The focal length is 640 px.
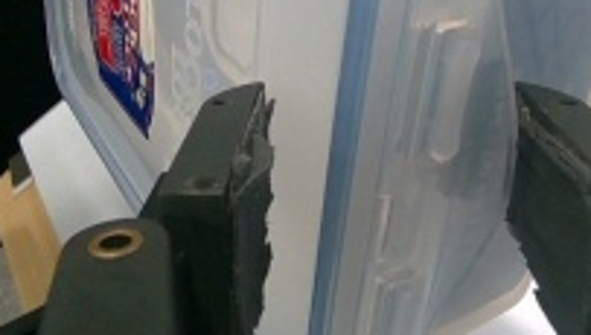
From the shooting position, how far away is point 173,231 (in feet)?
0.234

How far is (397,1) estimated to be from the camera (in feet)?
0.252

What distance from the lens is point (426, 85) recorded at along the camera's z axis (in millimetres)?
86

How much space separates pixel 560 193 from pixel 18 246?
1.649 feet

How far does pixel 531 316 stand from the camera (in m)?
0.268

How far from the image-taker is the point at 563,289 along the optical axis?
0.080 metres

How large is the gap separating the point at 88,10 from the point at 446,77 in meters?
0.177

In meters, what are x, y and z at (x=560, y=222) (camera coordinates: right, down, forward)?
(0.034, 0.007, 0.080)

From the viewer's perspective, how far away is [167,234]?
0.224 ft

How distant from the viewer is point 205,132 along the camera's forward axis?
0.270 ft

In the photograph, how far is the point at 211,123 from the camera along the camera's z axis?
3.34 inches

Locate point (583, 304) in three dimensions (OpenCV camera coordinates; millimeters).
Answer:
(34, 16, 75)

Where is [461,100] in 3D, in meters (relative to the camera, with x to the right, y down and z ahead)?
(0.024, -0.010, 0.090)

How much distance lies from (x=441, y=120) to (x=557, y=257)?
0.024m

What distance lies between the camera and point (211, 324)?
2.91 inches
